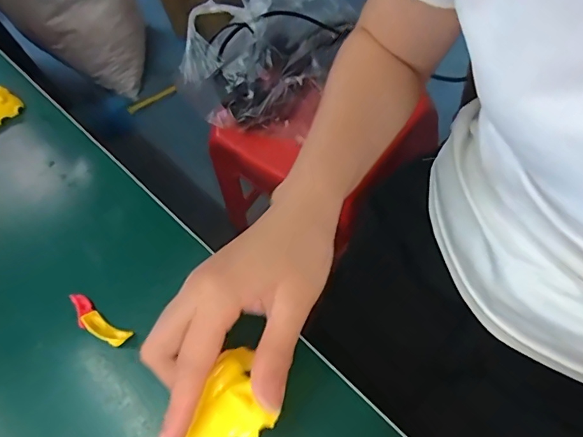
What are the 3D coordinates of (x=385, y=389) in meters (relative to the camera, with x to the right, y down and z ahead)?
(0.084, 0.153, 0.406)

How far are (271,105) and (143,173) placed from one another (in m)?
0.650

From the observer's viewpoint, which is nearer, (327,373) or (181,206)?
(327,373)

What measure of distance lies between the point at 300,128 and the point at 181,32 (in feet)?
3.545

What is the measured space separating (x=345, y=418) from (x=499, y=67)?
0.709 ft

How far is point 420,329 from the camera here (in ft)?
1.356

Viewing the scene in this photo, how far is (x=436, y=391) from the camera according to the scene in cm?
39.2

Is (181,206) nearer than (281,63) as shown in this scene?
No

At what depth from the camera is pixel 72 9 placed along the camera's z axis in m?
1.350

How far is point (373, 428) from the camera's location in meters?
0.262

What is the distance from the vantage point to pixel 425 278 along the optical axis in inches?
16.59

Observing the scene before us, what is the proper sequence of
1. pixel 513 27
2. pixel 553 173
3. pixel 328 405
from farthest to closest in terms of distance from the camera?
1. pixel 328 405
2. pixel 553 173
3. pixel 513 27

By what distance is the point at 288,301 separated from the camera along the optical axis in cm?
24.1

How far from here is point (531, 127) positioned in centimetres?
23.8

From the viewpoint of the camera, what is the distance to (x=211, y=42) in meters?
0.637

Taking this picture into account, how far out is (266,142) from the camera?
717 millimetres

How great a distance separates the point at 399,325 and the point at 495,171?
6.56 inches

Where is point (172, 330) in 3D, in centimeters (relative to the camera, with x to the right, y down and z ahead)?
(-6.2, 5.9, 24.7)

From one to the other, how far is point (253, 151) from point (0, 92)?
34.1cm

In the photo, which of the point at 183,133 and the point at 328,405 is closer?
the point at 328,405

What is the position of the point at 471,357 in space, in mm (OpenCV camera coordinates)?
(157, 121, 390)

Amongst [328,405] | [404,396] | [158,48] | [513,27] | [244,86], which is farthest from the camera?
[158,48]

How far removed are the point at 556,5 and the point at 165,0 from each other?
147.2 centimetres
